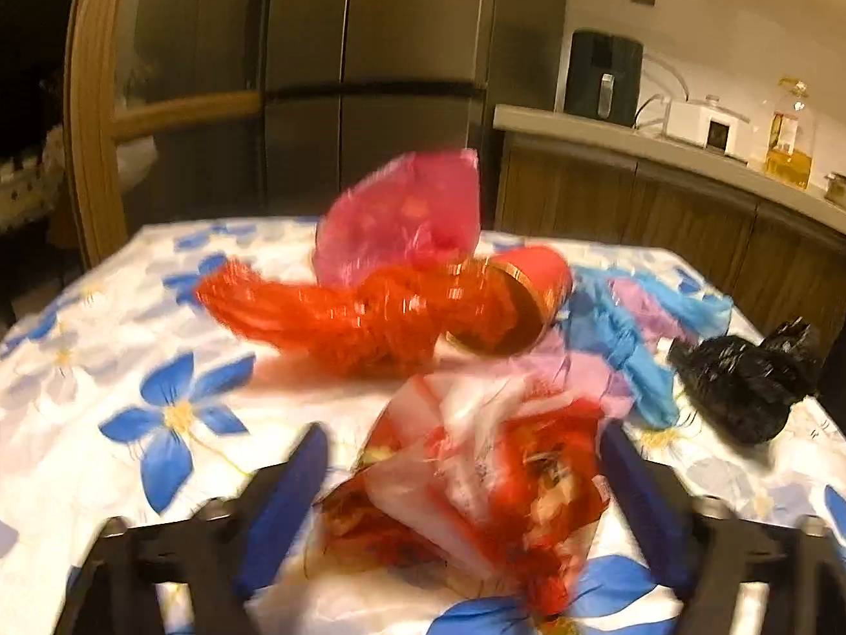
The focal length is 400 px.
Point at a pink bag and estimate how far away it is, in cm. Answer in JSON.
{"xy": [401, 213], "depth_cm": 25.3}
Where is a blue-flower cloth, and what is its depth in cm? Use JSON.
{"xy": [161, 420], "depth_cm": 15.6}
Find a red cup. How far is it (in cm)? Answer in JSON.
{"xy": [517, 304], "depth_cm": 20.6}
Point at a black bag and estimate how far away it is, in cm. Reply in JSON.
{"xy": [750, 381], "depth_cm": 17.5}
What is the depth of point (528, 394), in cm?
12.1
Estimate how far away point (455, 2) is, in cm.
62.6
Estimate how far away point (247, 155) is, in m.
1.08
